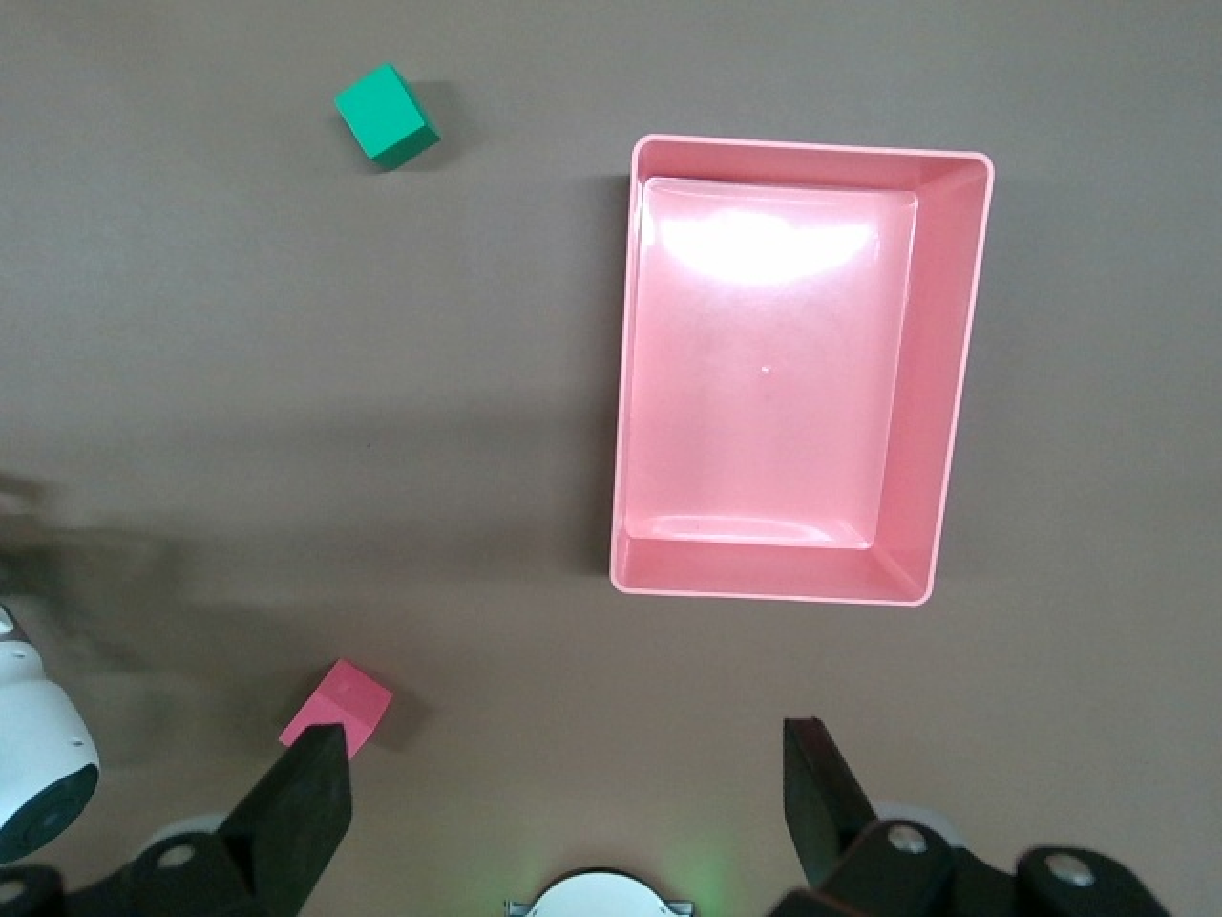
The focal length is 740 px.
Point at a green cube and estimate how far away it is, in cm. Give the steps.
Pixel: (392, 128)
Opposite edges: (355, 138), (414, 100)
Size in the image = √((414 - 355)² + (138 - 100)²) = 70 px
True size ≈ 5.1 cm
Distance = focal length · true size / size in the image = 740 · 5.1 / 70 = 53.9 cm
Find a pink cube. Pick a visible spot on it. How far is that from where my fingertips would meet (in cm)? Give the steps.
Where the fingertips would meet: pixel (567, 730), depth ≈ 16.4 cm
Pink cube: pixel (350, 698), depth ≈ 61.8 cm
Forward = object depth - fingertip depth = 61.8 - 16.4 = 45.4 cm
Right of the fingertips ≈ -21.2 cm
Down from the fingertips ≈ 13.9 cm
Distance = √(forward² + right² + down²) = √(45.4² + (-21.2)² + 13.9²) = 52.0 cm
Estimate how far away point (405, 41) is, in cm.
56.4
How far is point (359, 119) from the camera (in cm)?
52.9
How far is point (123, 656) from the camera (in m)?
0.671
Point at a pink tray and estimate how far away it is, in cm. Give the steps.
Pixel: (799, 300)
Opposite edges: (623, 362), (960, 381)
Size in the image = √((960 - 623)² + (381 - 362)²) = 338 px
True size ≈ 25.4 cm
Distance = focal length · true size / size in the image = 740 · 25.4 / 338 = 55.6 cm
